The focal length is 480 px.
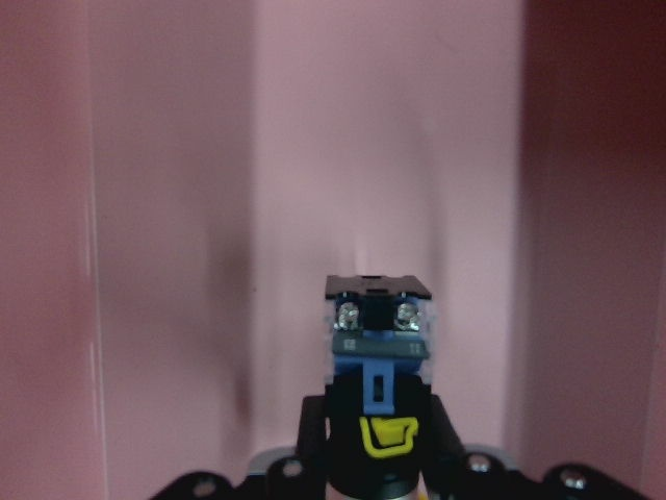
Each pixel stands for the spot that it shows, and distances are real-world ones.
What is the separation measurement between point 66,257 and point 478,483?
14.8 cm

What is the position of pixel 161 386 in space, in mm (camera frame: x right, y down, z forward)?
(-69, 54, 193)

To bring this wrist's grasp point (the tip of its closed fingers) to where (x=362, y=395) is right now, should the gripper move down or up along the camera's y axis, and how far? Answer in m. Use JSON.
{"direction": "up", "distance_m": 0.018}

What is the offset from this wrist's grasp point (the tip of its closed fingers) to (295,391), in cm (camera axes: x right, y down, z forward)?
(-2.8, -0.1, 3.8)

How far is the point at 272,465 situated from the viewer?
0.376 feet

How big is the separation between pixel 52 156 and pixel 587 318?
0.692 ft

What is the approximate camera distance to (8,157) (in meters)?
0.137

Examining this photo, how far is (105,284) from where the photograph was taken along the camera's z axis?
187mm

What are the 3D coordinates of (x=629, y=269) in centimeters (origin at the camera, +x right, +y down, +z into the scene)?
(12.2, 0.7, 20.0)

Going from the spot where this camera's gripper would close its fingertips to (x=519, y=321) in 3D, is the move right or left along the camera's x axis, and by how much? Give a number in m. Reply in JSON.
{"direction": "right", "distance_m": 0.065}

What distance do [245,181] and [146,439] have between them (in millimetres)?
111

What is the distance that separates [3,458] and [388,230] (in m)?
0.147

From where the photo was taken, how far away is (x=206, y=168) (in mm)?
187

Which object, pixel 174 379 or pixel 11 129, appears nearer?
pixel 11 129

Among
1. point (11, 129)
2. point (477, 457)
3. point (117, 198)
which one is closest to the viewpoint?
point (477, 457)

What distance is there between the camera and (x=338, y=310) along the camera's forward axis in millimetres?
137

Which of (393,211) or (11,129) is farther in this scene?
(393,211)

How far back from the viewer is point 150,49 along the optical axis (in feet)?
0.591

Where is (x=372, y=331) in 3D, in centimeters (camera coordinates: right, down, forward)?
(1.0, 2.2, 13.3)

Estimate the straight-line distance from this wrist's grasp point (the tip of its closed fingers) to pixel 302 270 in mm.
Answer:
65

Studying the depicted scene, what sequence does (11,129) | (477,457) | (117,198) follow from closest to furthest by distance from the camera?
(477,457)
(11,129)
(117,198)

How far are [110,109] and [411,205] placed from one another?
0.121m

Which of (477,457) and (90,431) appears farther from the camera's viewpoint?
(90,431)

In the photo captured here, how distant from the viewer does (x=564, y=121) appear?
7.62 inches

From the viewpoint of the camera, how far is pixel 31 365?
5.95 inches

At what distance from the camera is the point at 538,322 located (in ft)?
0.658

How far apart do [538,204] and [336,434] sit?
0.125m
